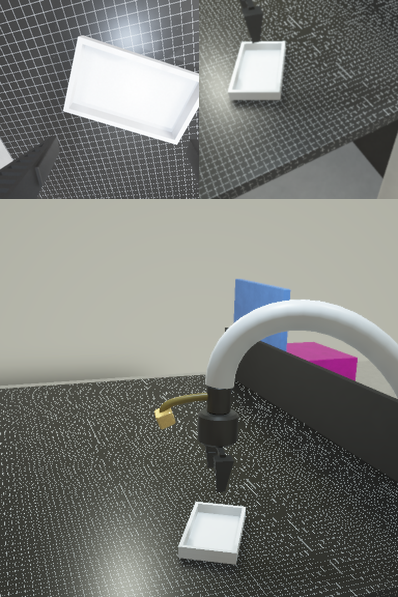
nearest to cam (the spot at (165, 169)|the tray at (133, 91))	tray at (133, 91)
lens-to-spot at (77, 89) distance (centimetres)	25.9
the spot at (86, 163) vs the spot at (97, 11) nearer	spot at (97, 11)
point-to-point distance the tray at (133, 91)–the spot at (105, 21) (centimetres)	10.0
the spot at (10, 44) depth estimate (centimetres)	25.0
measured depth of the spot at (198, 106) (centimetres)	22.0
